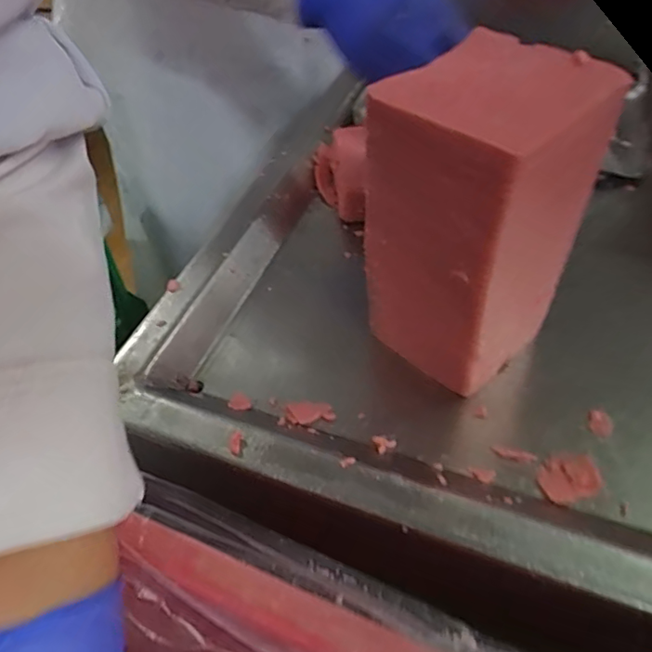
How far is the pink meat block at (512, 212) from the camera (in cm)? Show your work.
Opposite edges: (475, 27), (475, 392)
Real size ≈ 21.8 cm
Apparent size = 392 - 27 = 365 px
Focal length ≈ 560 px
Depth = focal length × real size / apparent size = 560 × 21.8 / 365 = 33.4 cm
